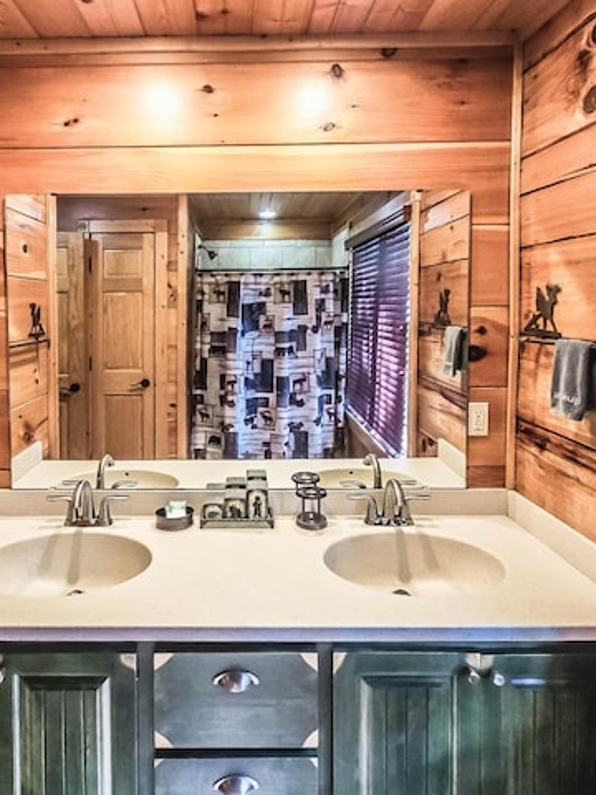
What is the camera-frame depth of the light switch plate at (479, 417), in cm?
188.4
